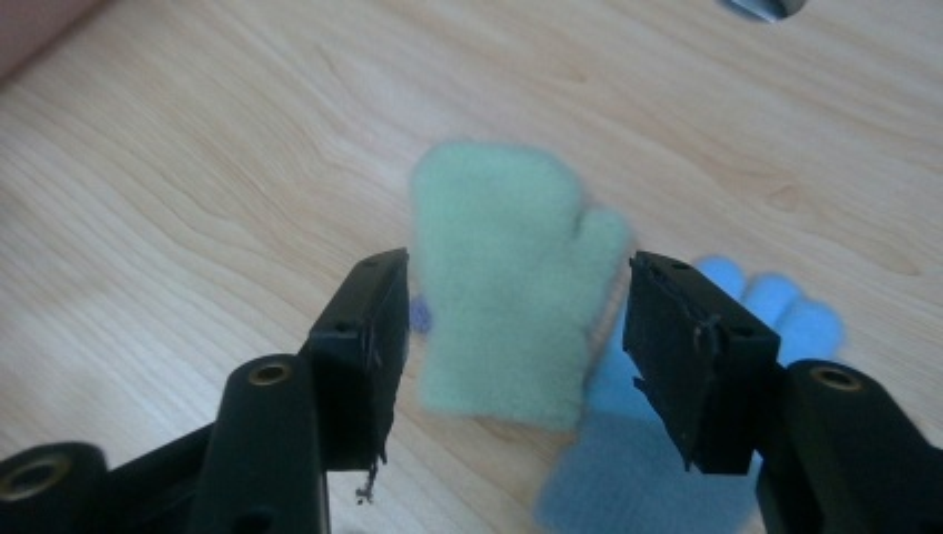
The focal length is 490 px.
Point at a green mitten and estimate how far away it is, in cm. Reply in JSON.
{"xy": [505, 281], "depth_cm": 18.3}
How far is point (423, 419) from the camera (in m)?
0.19
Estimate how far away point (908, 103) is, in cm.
22.4
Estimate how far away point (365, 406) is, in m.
0.07
